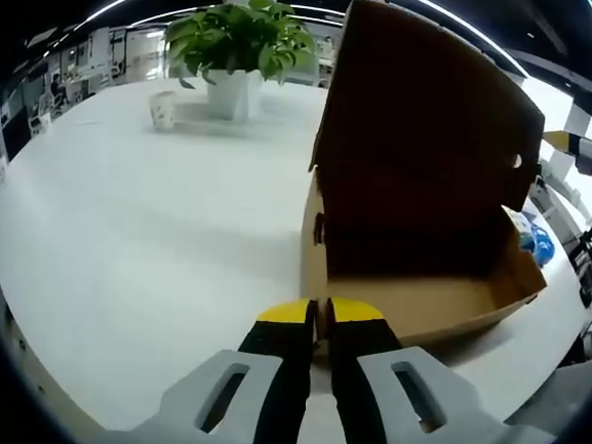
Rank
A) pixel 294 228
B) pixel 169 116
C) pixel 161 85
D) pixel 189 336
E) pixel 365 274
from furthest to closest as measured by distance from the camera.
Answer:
pixel 161 85
pixel 169 116
pixel 294 228
pixel 365 274
pixel 189 336

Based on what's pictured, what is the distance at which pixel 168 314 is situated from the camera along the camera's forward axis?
0.547ft

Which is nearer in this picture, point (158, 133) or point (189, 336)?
point (189, 336)

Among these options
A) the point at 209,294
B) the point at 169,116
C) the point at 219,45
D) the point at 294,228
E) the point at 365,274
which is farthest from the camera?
the point at 169,116

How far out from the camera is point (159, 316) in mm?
163

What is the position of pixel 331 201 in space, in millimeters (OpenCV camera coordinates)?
(37, -21, 222)

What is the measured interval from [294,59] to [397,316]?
1.838 ft

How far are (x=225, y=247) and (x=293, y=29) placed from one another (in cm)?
50.2

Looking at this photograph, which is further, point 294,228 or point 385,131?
point 294,228

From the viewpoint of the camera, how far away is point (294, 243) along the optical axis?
247mm

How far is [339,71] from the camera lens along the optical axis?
0.436ft

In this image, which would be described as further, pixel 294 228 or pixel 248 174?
pixel 248 174

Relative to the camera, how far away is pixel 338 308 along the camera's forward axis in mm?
97

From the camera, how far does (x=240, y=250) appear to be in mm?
231

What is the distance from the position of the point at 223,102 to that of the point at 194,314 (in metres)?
0.459

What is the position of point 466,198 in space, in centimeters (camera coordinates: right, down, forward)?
(20.9, -2.5, 20.6)

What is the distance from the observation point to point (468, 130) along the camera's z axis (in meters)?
0.148

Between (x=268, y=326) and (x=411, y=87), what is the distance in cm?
19.3

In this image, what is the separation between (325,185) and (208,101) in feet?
1.420

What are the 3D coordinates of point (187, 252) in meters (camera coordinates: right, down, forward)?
(-0.120, 0.036, 0.217)

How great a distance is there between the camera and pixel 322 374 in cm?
15.0

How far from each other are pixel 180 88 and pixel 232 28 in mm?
566

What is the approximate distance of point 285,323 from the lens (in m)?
0.088
